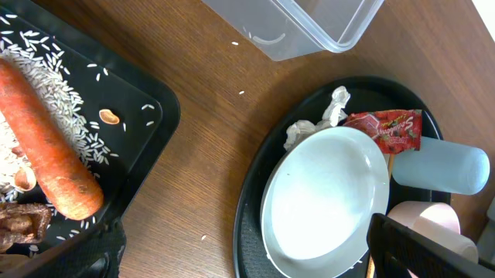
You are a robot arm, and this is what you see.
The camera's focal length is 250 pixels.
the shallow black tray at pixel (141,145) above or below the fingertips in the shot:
above
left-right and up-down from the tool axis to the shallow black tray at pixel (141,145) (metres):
0.095 left; 0.032 down
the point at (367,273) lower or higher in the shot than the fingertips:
lower
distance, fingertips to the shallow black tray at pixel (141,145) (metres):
0.163
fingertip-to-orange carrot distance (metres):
0.166
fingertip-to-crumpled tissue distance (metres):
0.212
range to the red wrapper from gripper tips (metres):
0.297
